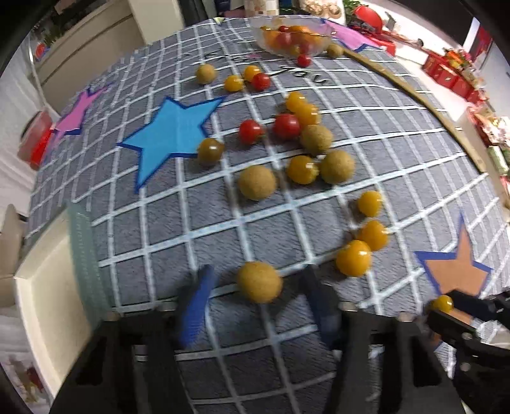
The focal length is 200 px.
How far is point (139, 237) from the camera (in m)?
0.140
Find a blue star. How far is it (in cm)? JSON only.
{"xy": [176, 131], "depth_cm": 17.3}
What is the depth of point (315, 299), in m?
0.088
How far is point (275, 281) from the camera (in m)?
0.107
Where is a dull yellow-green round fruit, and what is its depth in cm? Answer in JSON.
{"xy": [261, 283], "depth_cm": 10.4}
